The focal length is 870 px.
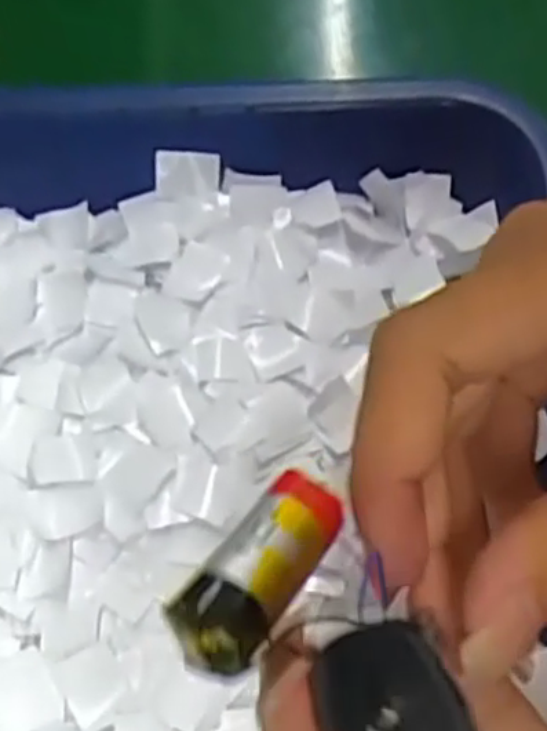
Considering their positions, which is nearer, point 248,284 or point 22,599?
point 22,599

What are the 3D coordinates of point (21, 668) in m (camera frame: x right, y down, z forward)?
(-0.064, 0.077, 0.223)

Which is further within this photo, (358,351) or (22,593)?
(358,351)

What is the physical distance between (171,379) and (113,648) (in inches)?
3.00

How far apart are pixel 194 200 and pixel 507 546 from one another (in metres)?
0.177

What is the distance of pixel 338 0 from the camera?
1.099 feet

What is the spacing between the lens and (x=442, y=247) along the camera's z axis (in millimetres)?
278

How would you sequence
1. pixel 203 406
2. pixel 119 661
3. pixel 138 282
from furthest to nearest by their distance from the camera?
1. pixel 138 282
2. pixel 203 406
3. pixel 119 661

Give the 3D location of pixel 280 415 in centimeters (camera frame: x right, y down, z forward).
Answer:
(0.2, 1.4, 24.6)

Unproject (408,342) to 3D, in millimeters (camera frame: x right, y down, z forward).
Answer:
(23, -4, 148)

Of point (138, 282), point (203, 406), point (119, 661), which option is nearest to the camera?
point (119, 661)

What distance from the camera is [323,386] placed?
254mm

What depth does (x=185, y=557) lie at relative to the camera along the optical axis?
23.2 centimetres

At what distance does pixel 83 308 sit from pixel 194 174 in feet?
0.189

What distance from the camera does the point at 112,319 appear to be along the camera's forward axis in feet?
0.885

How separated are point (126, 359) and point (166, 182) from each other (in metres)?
0.070

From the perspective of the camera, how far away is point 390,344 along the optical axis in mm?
150

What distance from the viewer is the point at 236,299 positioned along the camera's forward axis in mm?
271

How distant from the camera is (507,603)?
145 mm

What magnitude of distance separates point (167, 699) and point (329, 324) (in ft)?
0.383

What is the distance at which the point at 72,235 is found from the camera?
29.3 cm

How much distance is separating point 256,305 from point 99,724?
0.127 meters

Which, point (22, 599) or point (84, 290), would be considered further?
point (84, 290)
